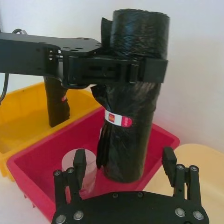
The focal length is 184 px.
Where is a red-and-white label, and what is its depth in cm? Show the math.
Position in the image: (118, 119)
Edges: (104, 115), (132, 124)
Apparent size = sqrt((132 - 104)^2 + (124 - 115)^2) = 29 px
Physical size: about 2.8 cm
Distance from the camera = focal length * physical size / apparent size = 184 * 2.8 / 29 = 17.8 cm
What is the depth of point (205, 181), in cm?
34.6
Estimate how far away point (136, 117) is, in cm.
16.5
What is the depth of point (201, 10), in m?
0.291
